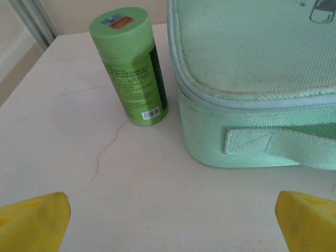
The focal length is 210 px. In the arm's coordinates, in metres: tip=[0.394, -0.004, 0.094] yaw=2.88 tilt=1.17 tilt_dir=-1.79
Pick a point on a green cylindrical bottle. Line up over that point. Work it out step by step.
Green cylindrical bottle: at (131, 66)
Where the gripper would land: (185, 242)
Error right in the image ≈ -0.031 m
Error up in the image ≈ 0.114 m
Image right, in the arm's axes = (cos(yaw), sin(yaw)) = (cos(2.88), sin(2.88)) = (-0.966, 0.259)
Image up, in the arm's axes = (-sin(yaw), cos(yaw)) = (-0.259, -0.966)
Move = error right · image right + error up · image up = -0.031 · (-0.966, 0.259) + 0.114 · (-0.259, -0.966) = (0.000, -0.118) m
Target = tip + move = (0.394, -0.004) + (0.000, -0.118) = (0.394, -0.122) m
Length of the move = √(0.000² + (-0.118)²) = 0.118 m
Lined up already (within 0.02 m)? 0.118 ≥ 0.02, so no
